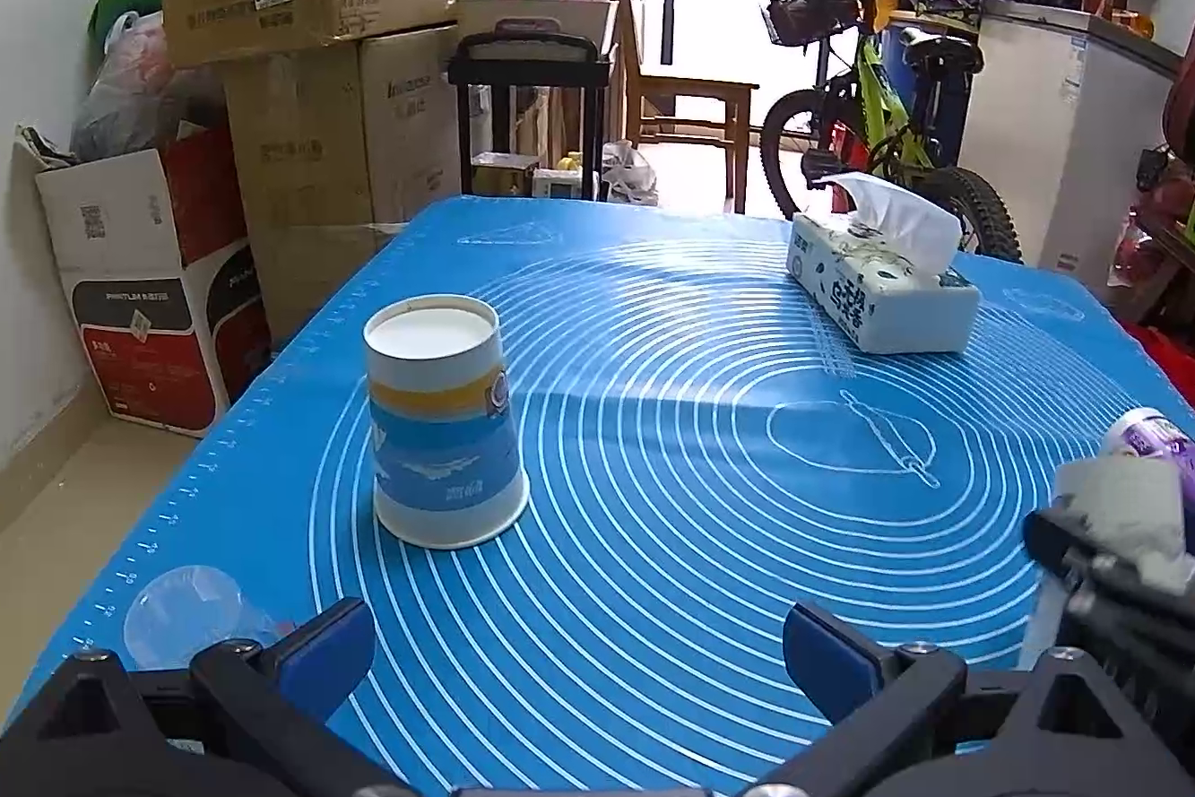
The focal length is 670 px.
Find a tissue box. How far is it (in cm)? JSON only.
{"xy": [843, 260], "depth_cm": 39.9}
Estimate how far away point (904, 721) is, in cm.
7.2
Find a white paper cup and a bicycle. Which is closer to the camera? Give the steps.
White paper cup: pixel (449, 482), depth ~ 25.0 cm
Bicycle: pixel (823, 9), depth ~ 116.4 cm
Comparison: 25.0 < 116.4
Answer: white paper cup
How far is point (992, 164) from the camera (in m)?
1.381
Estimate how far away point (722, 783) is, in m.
0.188
